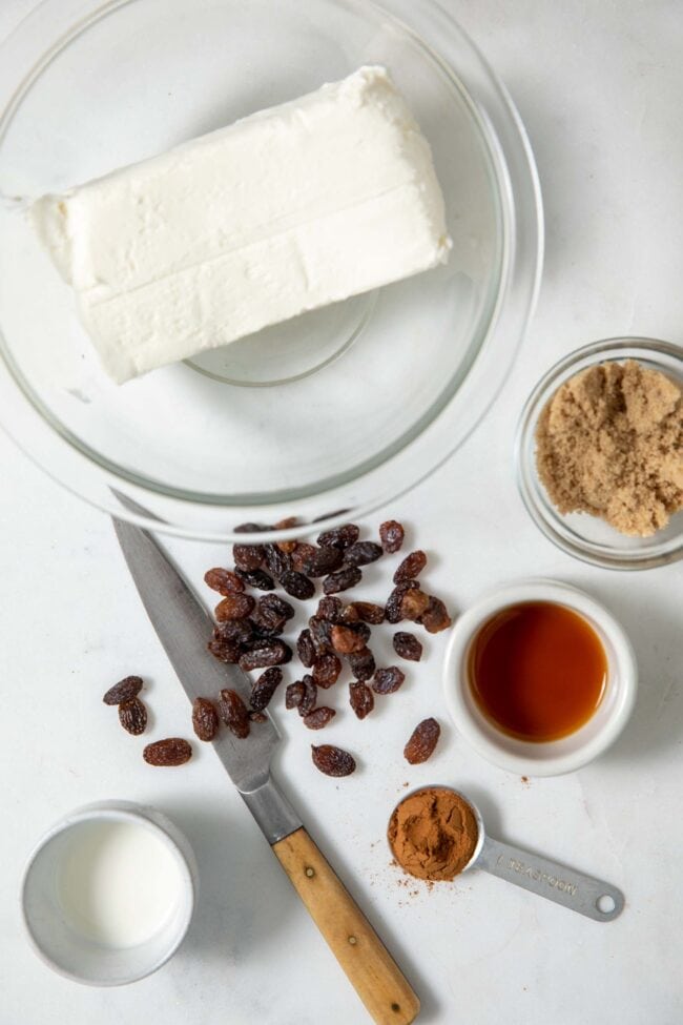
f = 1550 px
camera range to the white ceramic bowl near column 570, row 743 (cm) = 48.8
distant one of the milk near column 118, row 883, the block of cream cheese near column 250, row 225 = milk
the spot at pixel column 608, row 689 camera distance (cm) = 48.9
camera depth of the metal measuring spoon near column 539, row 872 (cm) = 50.0
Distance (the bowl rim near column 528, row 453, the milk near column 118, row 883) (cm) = 19.0
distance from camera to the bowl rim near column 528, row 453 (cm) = 47.8
